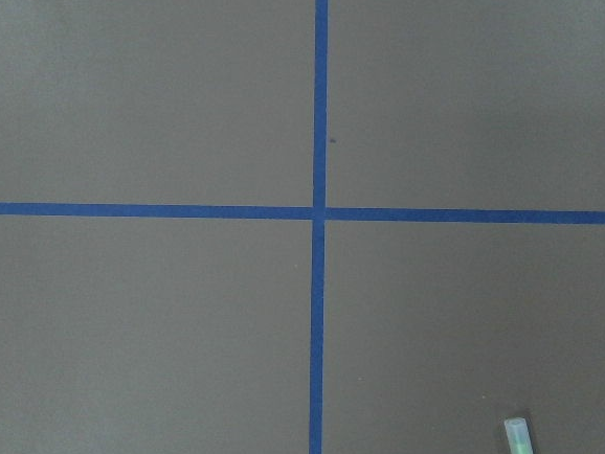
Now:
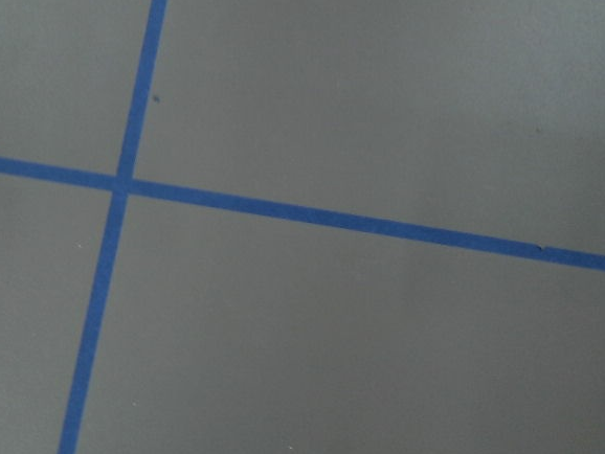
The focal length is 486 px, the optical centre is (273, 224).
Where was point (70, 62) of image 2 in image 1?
[260, 123]
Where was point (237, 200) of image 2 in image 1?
[411, 211]
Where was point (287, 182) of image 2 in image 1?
[449, 190]
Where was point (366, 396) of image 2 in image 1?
[540, 349]
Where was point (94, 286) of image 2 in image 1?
[312, 294]
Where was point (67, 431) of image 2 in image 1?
[313, 406]
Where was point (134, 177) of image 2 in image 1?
[327, 206]
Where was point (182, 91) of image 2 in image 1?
[352, 131]
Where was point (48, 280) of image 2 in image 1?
[277, 296]
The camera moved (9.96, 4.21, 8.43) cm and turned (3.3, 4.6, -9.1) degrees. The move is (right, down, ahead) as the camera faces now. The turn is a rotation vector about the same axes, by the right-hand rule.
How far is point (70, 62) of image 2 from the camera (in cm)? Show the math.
Same point in image 1: (260, 123)
Lens distortion: small
With the camera's turn undone = (260, 123) rotated by (-3.3, -4.6, 9.1) degrees = (235, 148)
Disparity in x = 235 − 70 = 165 px
Pixels from centre = 235 − 273 = -38 px
Depth = (focal length × move right − pixels from centre × move ahead) ÷ disparity = (486 × 9.96 − (-38) × 8.43) ÷ 165 = (4840.56 − (-320.34)) ÷ 165 = 5160.9 ÷ 165 = 31.3 cm
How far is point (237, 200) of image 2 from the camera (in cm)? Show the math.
Same point in image 1: (411, 211)
Lens distortion: small
With the camera's turn undone = (411, 211) rotated by (-3.3, -4.6, 9.1) degrees = (368, 257)
Disparity in x = 368 − 237 = 131 px
Pixels from centre = 368 − 273 = 95 px
Depth = (focal length × move right − pixels from centre × move ahead) ÷ disparity = (486 × 9.96 − 95 × 8.43) ÷ 131 = (4840.56 − 800.85) ÷ 131 = 4039.71 ÷ 131 = 30.8 cm
